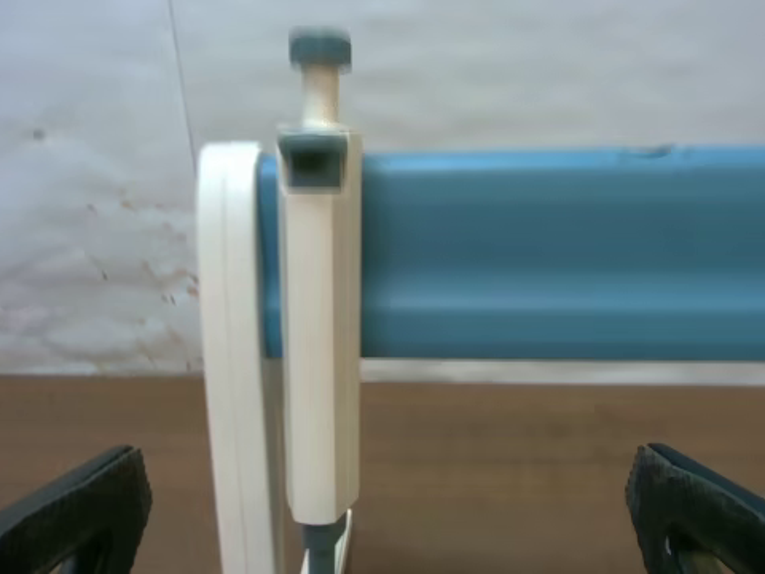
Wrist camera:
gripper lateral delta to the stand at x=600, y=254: Right by 6.8 cm.
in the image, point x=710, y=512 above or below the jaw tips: Below.
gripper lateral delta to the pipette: Left by 2.1 cm.
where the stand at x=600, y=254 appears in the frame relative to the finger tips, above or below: Above.
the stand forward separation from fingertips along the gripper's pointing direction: 8.4 cm.
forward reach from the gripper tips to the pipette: 5.7 cm.
